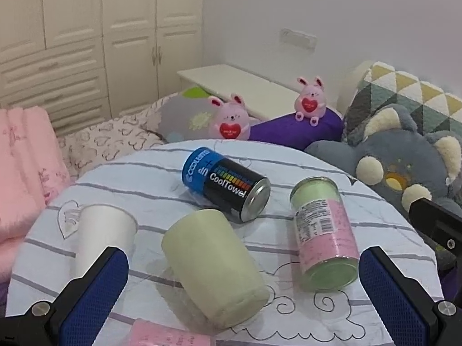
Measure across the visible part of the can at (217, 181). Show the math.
True size: about 12.2 cm
Opposite edges: (184, 165), (265, 205)
Size in pixels = sqrt((265 - 184)^2 + (205 - 165)^2) = 90 px
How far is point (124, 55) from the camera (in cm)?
171.1
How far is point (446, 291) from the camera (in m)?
0.499
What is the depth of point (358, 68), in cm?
101.0
